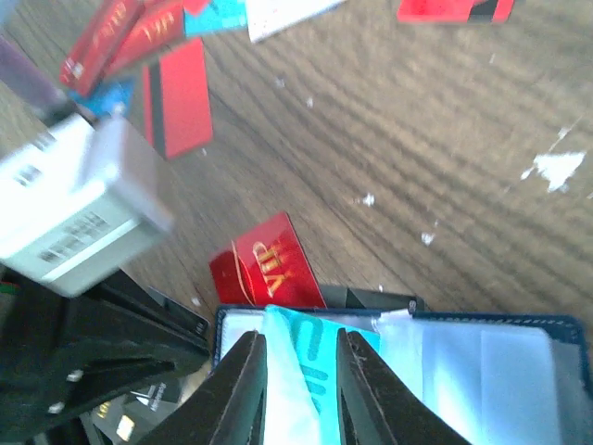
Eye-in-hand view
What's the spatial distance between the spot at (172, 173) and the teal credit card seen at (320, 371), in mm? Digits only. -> 155
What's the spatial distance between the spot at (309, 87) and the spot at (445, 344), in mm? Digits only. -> 150
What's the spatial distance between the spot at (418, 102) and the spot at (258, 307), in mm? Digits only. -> 130
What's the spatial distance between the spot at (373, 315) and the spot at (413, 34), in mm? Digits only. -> 145
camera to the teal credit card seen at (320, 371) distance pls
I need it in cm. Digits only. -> 14.8
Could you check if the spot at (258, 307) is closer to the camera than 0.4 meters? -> yes
